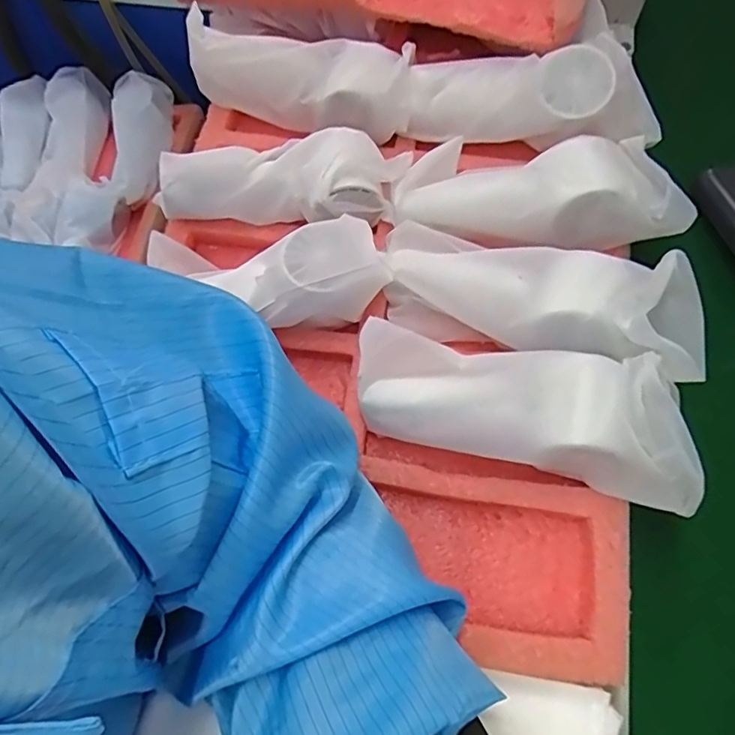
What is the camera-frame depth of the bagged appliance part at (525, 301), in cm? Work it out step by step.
Opposite edges: (385, 291), (703, 325)
True span across the line of sight: about 20.1 cm
Apparent span = sqrt((703 - 385)^2 + (325 - 291)^2) = 320 px
Focal length: about 570 px
Distance from the camera = focal length * true span / apparent span = 570 * 20.1 / 320 = 35.8 cm
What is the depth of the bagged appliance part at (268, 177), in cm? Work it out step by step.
Opposite edges: (158, 166), (408, 169)
True span across the line of sight: about 18.1 cm
Apparent span = sqrt((408 - 158)^2 + (169 - 166)^2) = 250 px
Distance from the camera = focal length * true span / apparent span = 570 * 18.1 / 250 = 41.3 cm
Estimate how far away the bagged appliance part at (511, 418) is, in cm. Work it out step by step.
Opposite edges: (359, 353), (693, 443)
True span across the line of sight: about 20.3 cm
Apparent span = sqrt((693 - 359)^2 + (443 - 353)^2) = 346 px
Distance from the camera = focal length * true span / apparent span = 570 * 20.3 / 346 = 33.4 cm
